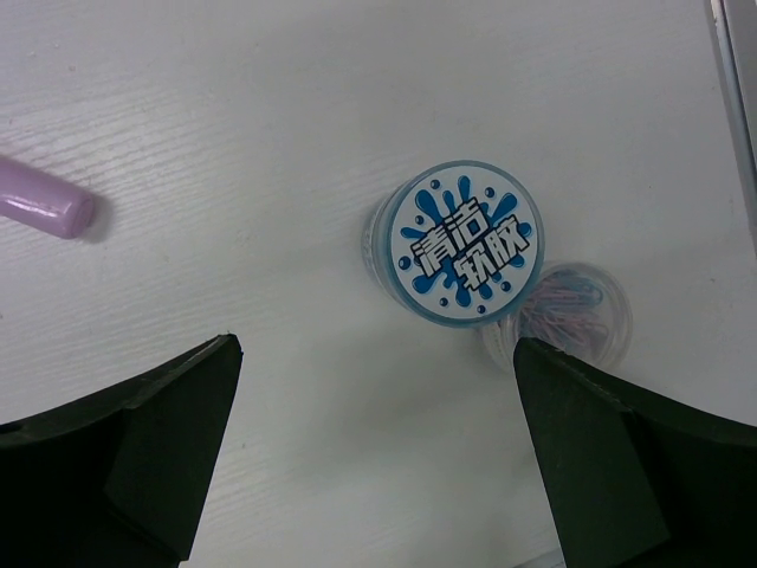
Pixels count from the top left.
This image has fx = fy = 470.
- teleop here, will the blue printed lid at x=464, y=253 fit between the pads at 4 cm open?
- no
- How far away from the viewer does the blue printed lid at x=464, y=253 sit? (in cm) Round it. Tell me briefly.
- 18 cm, roughly.
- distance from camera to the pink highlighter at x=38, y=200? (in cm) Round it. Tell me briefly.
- Its depth is about 20 cm.
